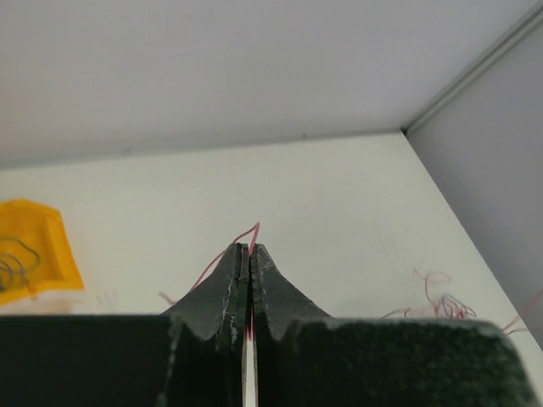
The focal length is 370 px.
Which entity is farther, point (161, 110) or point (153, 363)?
point (161, 110)

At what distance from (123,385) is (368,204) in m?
0.82

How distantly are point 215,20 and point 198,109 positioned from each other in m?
0.17

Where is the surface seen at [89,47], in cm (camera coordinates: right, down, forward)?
(-21.7, -18.5, 42.7)

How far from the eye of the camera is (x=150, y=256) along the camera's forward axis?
55.1 cm

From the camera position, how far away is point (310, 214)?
0.73 metres

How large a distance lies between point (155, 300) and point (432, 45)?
0.68 m

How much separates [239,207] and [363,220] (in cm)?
27.9

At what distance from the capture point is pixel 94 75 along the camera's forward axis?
1.527ft

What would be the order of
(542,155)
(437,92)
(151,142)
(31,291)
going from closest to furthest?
(31,291) < (151,142) < (542,155) < (437,92)

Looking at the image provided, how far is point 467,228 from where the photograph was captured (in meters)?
0.95

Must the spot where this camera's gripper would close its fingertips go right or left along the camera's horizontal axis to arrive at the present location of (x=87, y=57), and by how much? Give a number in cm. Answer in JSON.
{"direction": "left", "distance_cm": 21.6}

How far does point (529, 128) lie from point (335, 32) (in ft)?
1.70

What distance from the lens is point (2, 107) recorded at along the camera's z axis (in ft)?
1.48

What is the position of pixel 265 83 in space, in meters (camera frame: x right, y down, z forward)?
(-0.011, -0.202, 0.623)

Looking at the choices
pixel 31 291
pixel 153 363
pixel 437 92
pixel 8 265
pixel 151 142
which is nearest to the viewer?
pixel 153 363

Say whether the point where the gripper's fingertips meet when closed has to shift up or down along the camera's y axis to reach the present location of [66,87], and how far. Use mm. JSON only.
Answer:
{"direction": "up", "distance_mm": 171}

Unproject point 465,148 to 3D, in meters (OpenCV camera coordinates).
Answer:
(0.475, -0.134, 0.922)

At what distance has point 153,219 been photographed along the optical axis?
1.912 feet

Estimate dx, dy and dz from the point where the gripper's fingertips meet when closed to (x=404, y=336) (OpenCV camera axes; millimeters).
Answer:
(20, -8, -116)

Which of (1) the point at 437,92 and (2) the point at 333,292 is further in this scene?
(1) the point at 437,92

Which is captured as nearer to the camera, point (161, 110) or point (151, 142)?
point (161, 110)

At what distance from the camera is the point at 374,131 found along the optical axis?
966 millimetres

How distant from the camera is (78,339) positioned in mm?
31

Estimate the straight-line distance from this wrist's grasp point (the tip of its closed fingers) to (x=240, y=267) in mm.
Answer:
38

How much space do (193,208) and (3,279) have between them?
0.937 ft

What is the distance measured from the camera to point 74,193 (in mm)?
548
